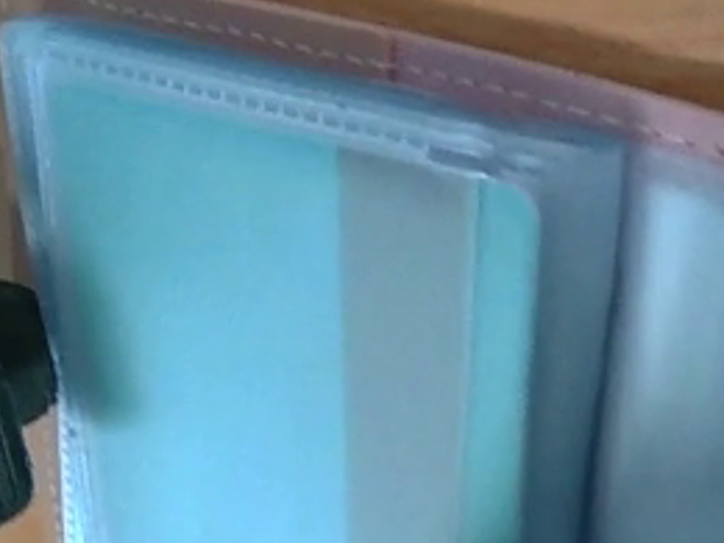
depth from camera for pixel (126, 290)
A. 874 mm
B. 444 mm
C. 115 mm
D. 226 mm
C. 115 mm
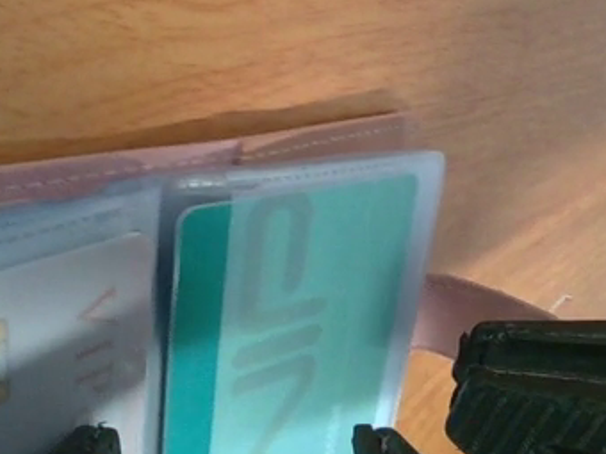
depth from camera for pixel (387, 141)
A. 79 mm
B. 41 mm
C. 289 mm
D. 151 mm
D. 151 mm
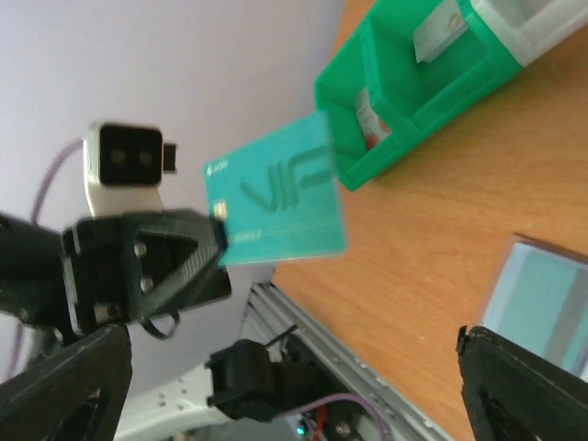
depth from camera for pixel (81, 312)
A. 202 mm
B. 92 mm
A. 202 mm
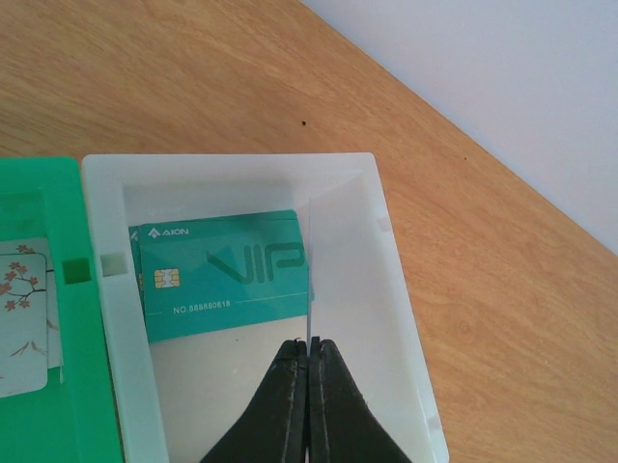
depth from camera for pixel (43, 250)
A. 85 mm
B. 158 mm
B. 158 mm
